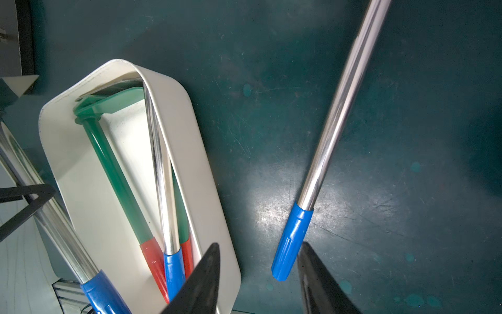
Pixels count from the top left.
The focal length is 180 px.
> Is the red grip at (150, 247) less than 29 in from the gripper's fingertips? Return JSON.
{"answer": true}
